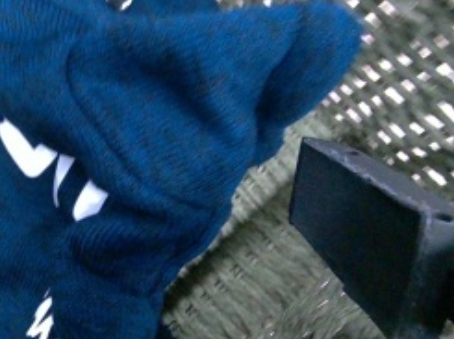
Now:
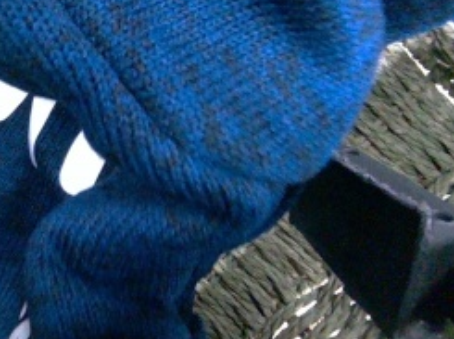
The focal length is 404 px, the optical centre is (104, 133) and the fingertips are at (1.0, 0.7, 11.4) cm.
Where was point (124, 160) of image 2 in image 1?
[108, 187]
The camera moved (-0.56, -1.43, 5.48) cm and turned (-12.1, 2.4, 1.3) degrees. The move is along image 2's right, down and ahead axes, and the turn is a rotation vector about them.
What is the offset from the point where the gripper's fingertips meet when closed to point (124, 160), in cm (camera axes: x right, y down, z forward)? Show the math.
Same point in image 1: (108, 187)
Lens distortion: small
With the camera's turn undone = (108, 187) rotated by (12.1, -2.4, -1.3) degrees = (91, 101)
Disparity in y = 101 − 160 = -59 px
Pixels from centre = 101 − 133 = -32 px
Depth = (focal length × move down − pixels from centre × move ahead) ÷ disparity = (404 × (-1.43) − (-32) × 5.48) ÷ (-59) = (-577.72 − (-175.36)) ÷ (-59) = -402.36 ÷ (-59) = 6.8 cm
Right of the camera = (x − centre x) × depth ÷ focal length = (124 − 104) × 6.8 ÷ 404 = 0.3 cm
Down from the camera = (y − centre y) × depth ÷ focal length = (160 − 133) × 6.8 ÷ 404 = 0.5 cm
From the fingertips = (right, down, depth) − fingertips = (0.3, 0.5, 6.8) − (1.0, 0.7, 11.4) = (-0.7, -0.2, -4.6) cm
Between the fingers? maybe
